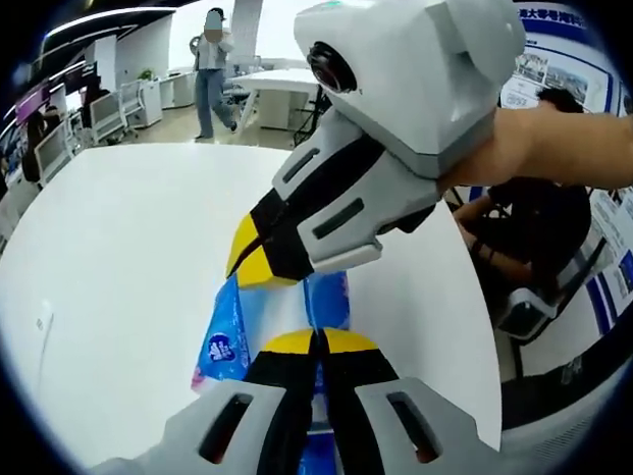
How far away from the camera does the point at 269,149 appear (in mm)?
393

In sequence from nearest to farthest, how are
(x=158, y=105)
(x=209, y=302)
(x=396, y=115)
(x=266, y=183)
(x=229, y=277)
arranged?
(x=396, y=115)
(x=229, y=277)
(x=209, y=302)
(x=266, y=183)
(x=158, y=105)

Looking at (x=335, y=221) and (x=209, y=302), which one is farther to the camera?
(x=209, y=302)

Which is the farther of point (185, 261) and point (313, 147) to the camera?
point (185, 261)

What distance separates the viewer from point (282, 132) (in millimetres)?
2474

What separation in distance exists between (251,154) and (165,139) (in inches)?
110.42

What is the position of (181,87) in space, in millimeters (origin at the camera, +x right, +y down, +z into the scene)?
(-2650, -2910, 2811)

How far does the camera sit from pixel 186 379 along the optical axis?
0.125m

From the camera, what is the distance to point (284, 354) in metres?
0.081

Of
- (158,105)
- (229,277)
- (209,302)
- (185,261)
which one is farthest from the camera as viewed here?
(158,105)

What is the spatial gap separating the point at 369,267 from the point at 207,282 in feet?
0.569

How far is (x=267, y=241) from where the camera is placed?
0.365 feet

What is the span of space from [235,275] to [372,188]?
3.62 inches

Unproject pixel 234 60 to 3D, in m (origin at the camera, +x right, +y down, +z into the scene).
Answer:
(-1.562, -3.320, 2.820)

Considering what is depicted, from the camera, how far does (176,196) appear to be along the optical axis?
0.269 meters

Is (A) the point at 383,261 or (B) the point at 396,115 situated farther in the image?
(A) the point at 383,261

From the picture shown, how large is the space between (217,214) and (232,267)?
15.5 cm

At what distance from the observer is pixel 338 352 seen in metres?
0.084

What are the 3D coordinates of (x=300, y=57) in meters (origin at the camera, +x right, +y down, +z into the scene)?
(-0.335, -3.481, 3.095)

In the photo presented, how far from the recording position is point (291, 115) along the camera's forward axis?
8.217ft

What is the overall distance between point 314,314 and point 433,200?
9.1 cm

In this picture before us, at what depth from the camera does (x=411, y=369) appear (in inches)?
6.23

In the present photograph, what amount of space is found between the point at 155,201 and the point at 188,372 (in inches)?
9.86
